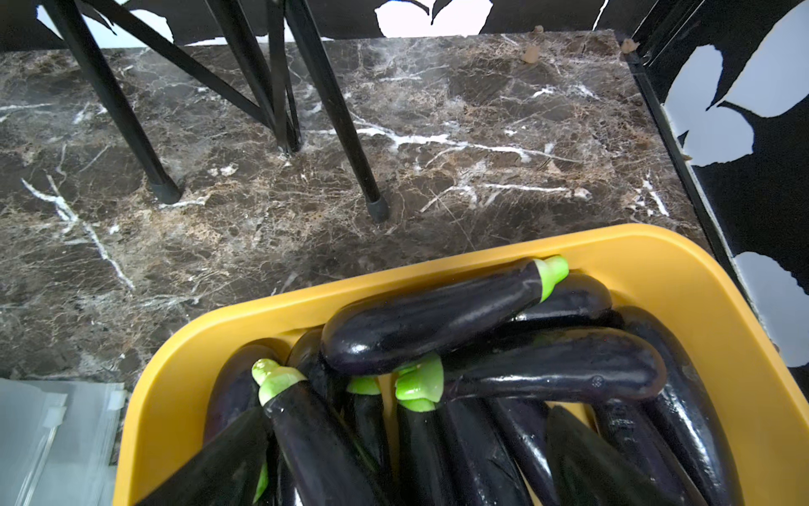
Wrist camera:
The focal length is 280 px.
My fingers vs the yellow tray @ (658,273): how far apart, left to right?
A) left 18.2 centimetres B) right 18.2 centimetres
B
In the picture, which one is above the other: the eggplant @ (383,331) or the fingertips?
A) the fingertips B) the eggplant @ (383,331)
B
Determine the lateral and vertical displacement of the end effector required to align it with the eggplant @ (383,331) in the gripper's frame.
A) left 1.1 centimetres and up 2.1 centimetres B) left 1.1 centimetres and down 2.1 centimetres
B
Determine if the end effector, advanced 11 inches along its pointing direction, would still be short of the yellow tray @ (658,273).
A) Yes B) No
B
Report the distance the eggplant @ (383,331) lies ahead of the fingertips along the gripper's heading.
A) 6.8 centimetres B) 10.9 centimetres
A
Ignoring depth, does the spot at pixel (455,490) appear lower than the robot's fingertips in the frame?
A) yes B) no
A
